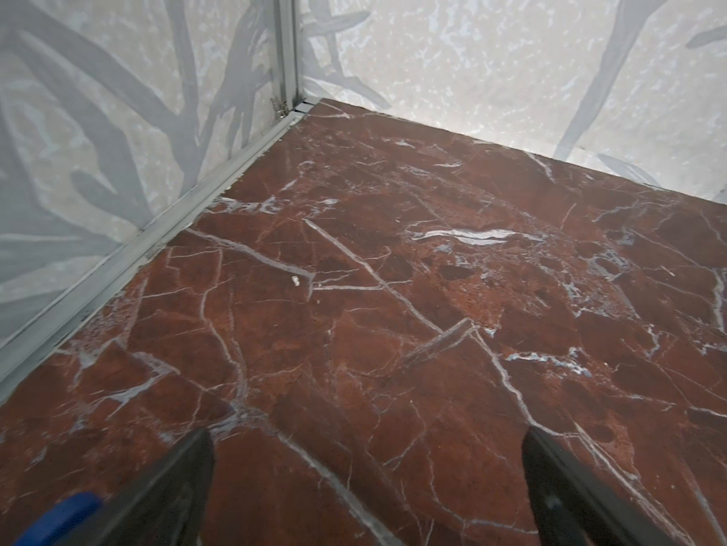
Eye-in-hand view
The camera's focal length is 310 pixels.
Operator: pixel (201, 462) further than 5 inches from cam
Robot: no
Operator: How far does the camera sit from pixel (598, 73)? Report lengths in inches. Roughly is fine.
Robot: 14 inches
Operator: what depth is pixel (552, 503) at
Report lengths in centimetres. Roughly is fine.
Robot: 8 centimetres
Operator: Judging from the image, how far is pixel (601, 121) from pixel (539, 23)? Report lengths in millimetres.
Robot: 137 millimetres
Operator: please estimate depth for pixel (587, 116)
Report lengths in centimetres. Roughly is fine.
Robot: 37 centimetres
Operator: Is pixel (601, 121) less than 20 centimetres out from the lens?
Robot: no
